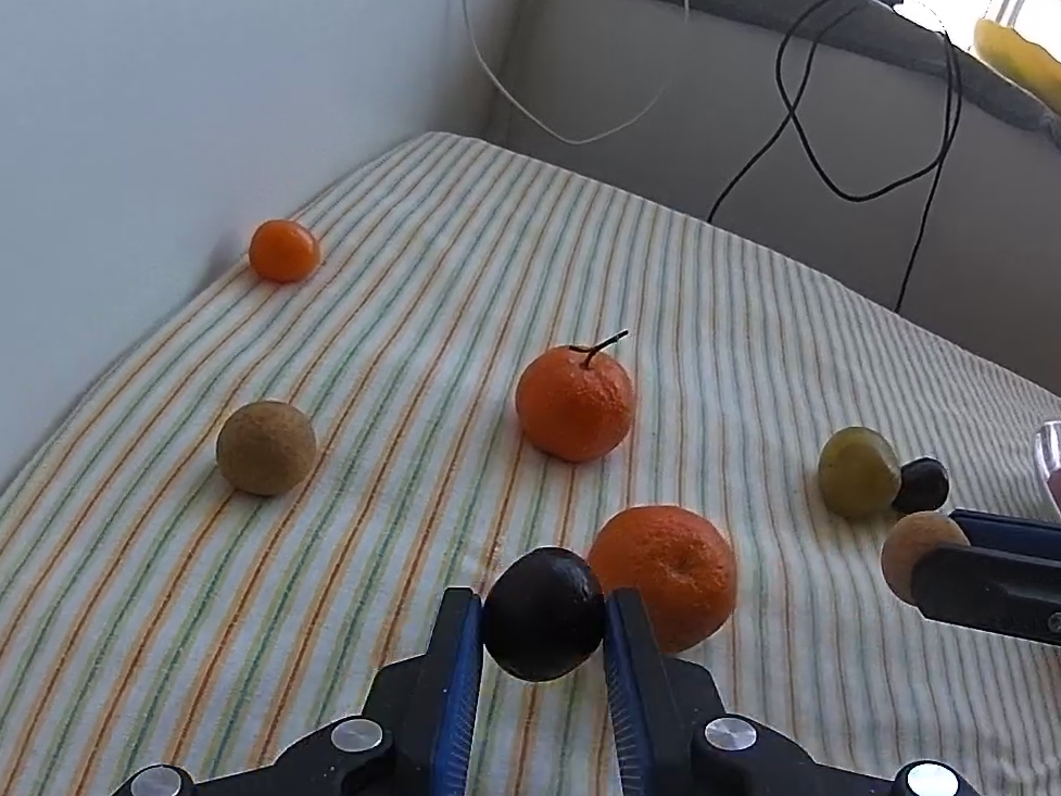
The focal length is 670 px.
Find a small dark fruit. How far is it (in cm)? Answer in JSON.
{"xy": [546, 604], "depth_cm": 11.5}
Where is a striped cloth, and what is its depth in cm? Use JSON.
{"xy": [130, 614], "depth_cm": 13.4}
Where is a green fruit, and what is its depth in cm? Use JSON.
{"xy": [860, 471], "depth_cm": 22.8}
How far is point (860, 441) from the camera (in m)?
0.232
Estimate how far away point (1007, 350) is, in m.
0.575
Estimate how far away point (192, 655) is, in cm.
13.2
